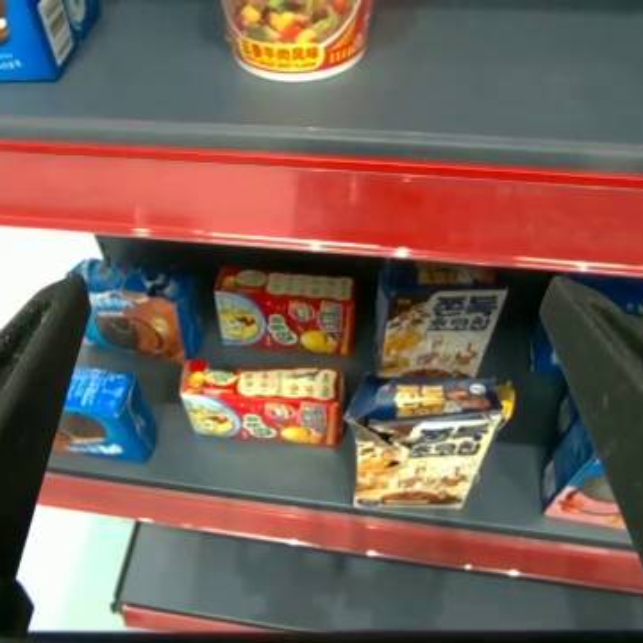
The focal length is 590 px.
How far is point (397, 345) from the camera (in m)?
0.557
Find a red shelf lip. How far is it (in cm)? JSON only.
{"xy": [470, 551], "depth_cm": 53.5}
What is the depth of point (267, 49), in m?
0.251
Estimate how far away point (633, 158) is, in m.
0.213
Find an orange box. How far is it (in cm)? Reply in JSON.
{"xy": [247, 402], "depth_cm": 52.9}
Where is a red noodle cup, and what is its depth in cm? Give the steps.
Pixel: (295, 36)
Edge pixels: (229, 41), (365, 41)
Size in pixels = 365 - 229 = 136 px
Actual size ≈ 6.0 cm
Distance from the camera = focal length * actual size / size in pixels = 590 * 6.0 / 136 = 26.0 cm
